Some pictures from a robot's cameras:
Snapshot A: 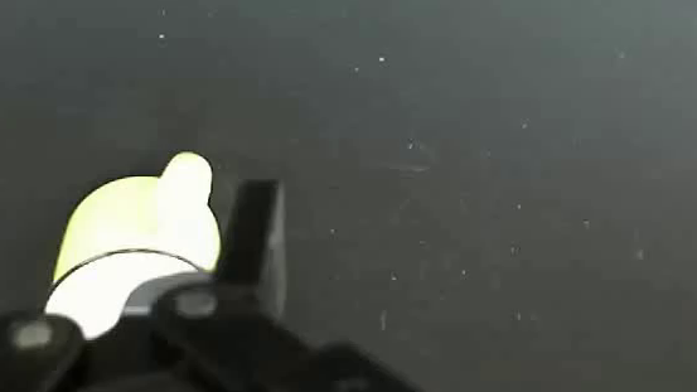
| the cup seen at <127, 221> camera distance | 48.2 cm |
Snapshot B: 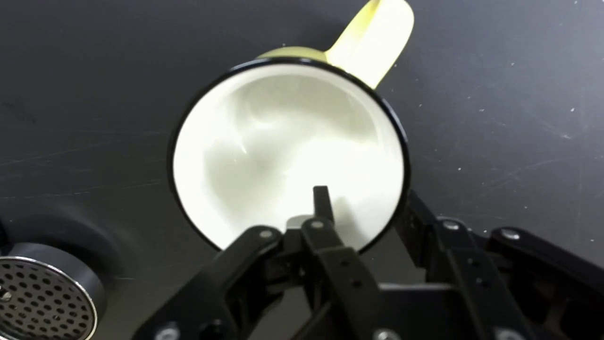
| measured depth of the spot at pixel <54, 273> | 22.9 cm |
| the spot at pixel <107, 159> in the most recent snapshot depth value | 22.9 cm |
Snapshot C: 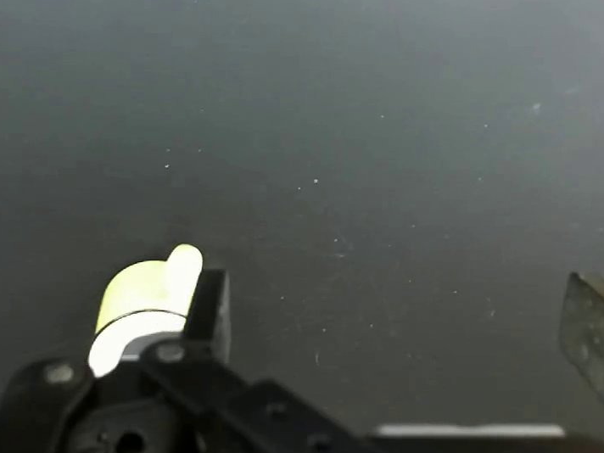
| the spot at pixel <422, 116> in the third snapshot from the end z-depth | 53.8 cm |
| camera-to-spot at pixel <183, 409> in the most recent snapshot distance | 10.2 cm |
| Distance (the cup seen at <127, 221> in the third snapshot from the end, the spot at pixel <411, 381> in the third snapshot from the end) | 25.2 cm |
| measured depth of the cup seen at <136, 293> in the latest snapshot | 47.0 cm |
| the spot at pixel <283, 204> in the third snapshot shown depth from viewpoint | 51.9 cm |
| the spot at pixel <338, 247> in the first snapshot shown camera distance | 57.5 cm |
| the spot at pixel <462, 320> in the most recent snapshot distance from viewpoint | 61.2 cm |
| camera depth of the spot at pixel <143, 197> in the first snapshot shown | 50.5 cm |
